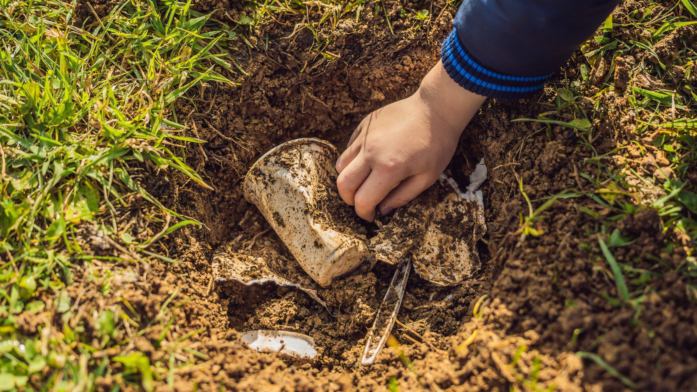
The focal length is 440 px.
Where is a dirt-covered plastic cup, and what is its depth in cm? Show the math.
Location: (307, 207)
Opposite edges: (274, 147), (340, 274)
Span in the image = sqrt((340 - 274)^2 + (274 - 147)^2) = 143 px
True span ≈ 10.9 cm
Distance from the camera = focal length * true span / span in the image = 440 * 10.9 / 143 = 33.5 cm
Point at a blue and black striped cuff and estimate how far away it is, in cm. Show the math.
Location: (485, 75)
Opposite edges: (440, 55), (534, 94)
Span in the image = sqrt((534 - 440)^2 + (94 - 55)^2) = 102 px
True span ≈ 7.1 cm
Distance from the camera = focal length * true span / span in the image = 440 * 7.1 / 102 = 30.6 cm
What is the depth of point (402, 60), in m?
0.366
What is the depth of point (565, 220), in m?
0.266
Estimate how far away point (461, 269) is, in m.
0.332
